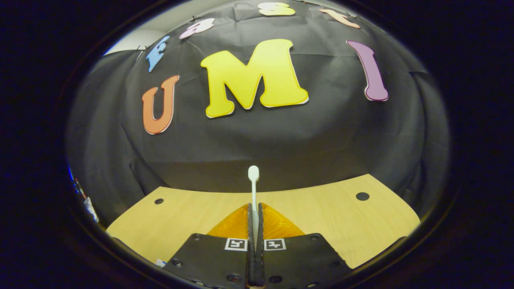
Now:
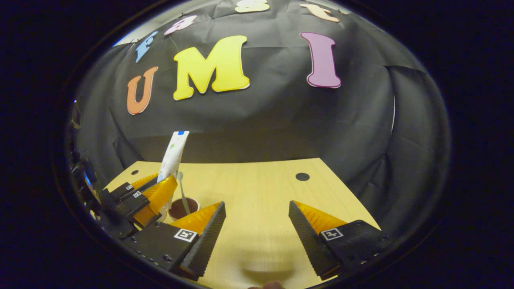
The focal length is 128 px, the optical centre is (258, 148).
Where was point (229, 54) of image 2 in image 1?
[276, 60]
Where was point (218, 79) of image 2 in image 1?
[267, 91]
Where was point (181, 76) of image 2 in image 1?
[215, 87]
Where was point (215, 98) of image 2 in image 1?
[264, 115]
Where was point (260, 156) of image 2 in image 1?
[318, 181]
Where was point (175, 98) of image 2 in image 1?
[208, 115]
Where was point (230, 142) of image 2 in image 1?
[286, 168]
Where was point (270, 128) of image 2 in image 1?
[331, 149]
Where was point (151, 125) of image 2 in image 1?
[177, 148]
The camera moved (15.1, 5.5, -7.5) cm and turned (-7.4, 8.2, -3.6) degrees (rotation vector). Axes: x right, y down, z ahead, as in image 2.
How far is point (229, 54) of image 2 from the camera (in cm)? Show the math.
In image 1: (276, 60)
Lens distortion: too large to triangulate
Depth ≈ 37.4 cm
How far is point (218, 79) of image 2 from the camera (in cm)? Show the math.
In image 1: (267, 91)
Lens distortion: too large to triangulate
Depth ≈ 42.3 cm
